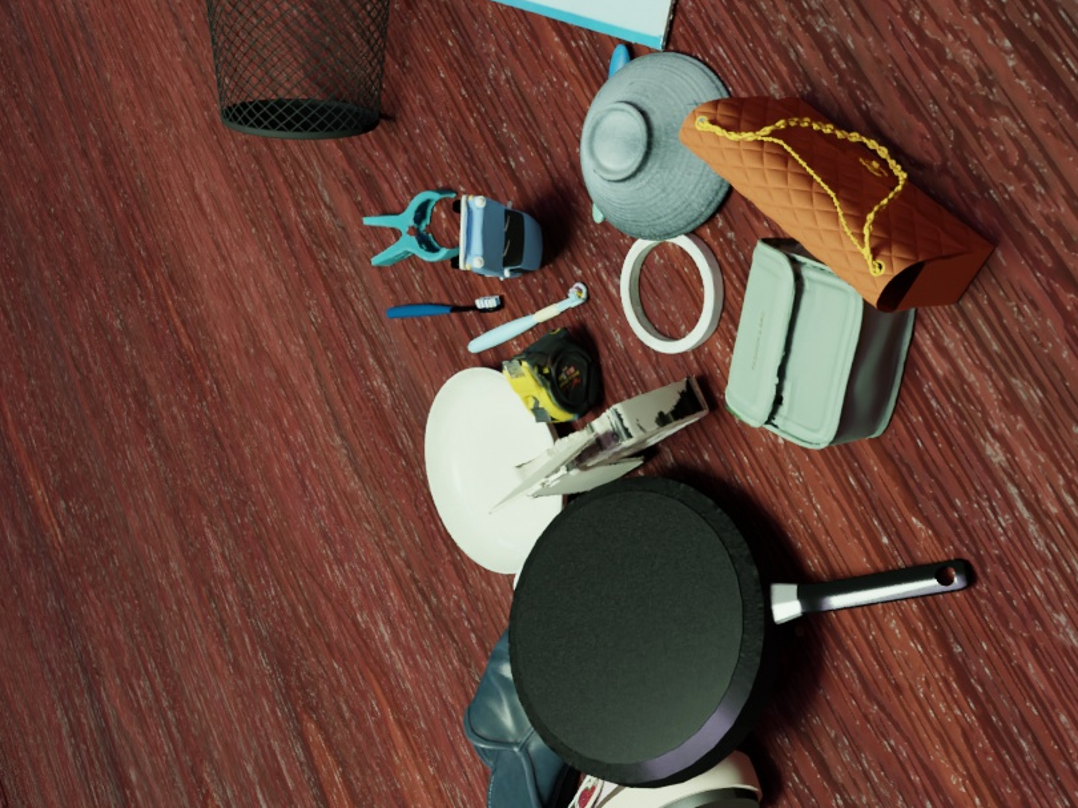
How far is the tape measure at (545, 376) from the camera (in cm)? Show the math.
Edge pixels: (533, 342), (582, 416)
Real size ≈ 7.2 cm
Size in pixels = √((582 − 533)² + (416 − 342)²) = 89 px
Focal length ≈ 1220 px
Depth = focal length × real size / size in pixels = 1220 × 7.2 / 89 = 98.7 cm
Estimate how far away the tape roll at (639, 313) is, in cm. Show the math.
Edge pixels: (674, 237), (674, 354)
Real size ≈ 8.8 cm
Size in pixels = 354 − 237 = 117 px
Depth = focal length × real size / size in pixels = 1220 × 8.8 / 117 = 91.8 cm
